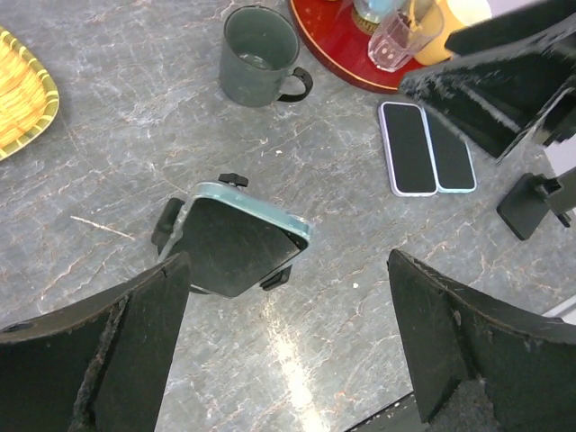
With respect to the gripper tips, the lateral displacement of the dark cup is 4.0 cm left.
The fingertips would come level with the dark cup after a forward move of 39.1 cm.
